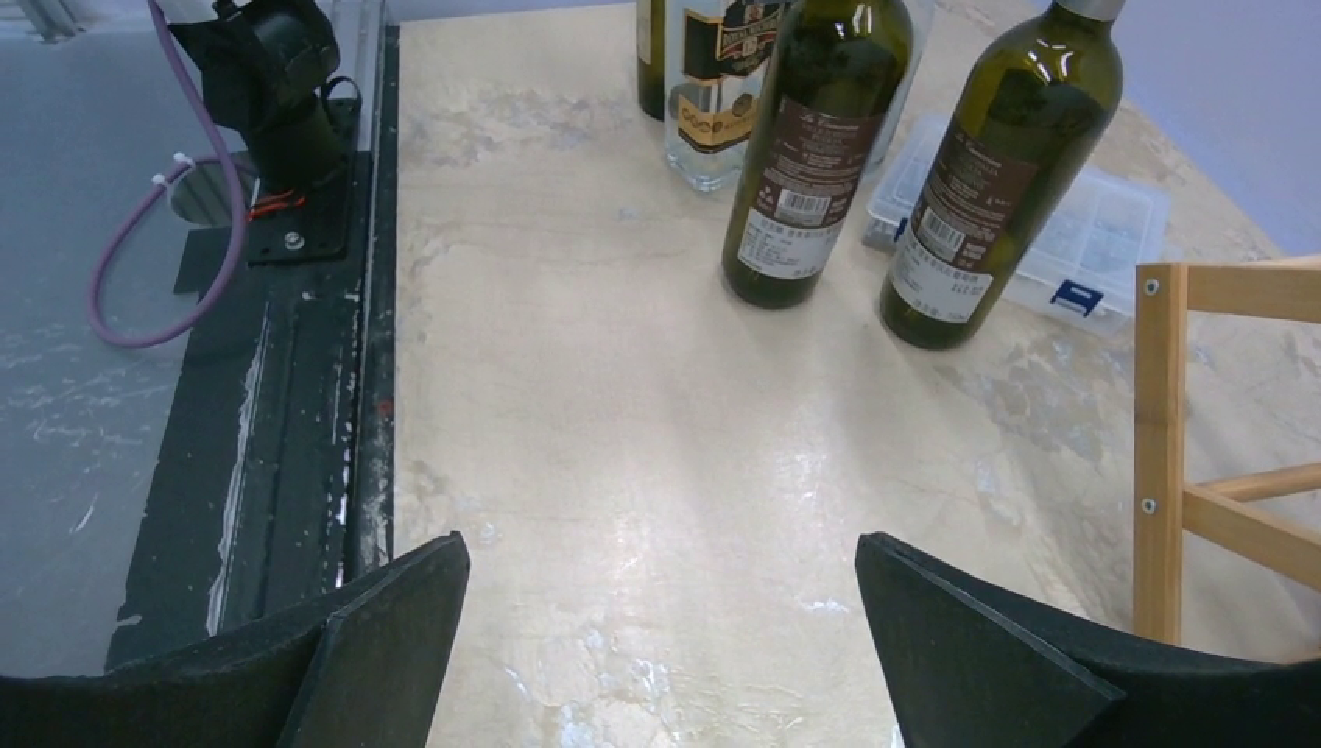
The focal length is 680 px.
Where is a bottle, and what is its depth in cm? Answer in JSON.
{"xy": [1038, 102], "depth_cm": 32.8}
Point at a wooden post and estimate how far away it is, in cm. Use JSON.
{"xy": [1162, 279], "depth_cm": 29.8}
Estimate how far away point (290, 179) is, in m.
0.52
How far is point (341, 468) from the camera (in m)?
0.41
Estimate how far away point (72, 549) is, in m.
0.37
